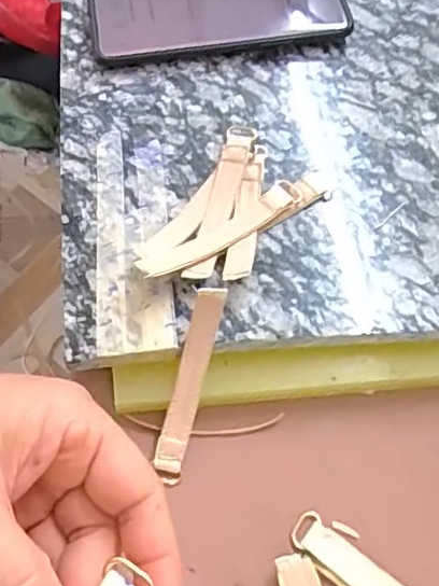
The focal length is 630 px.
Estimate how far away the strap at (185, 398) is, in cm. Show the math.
Edges: (215, 288), (164, 484)
Actual span: about 9.7 cm
Span in the image = sqrt((215 - 164)^2 + (484 - 288)^2) = 203 px
Depth = focal length * actual span / span in the image = 630 * 9.7 / 203 = 30.1 cm
